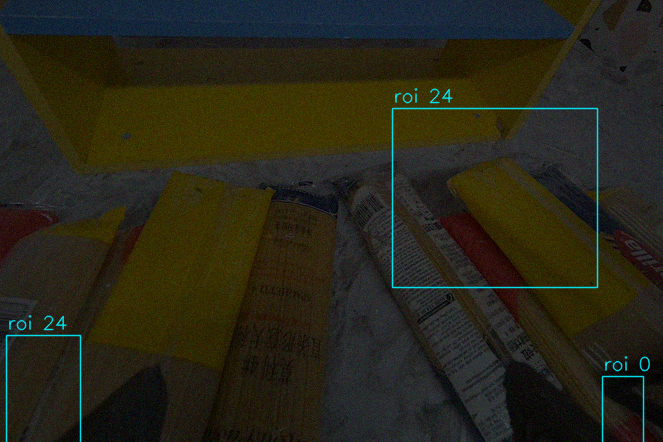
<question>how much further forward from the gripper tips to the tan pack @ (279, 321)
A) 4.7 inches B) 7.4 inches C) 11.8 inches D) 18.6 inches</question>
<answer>A) 4.7 inches</answer>
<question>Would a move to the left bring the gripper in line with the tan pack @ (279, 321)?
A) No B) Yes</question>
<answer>B) Yes</answer>
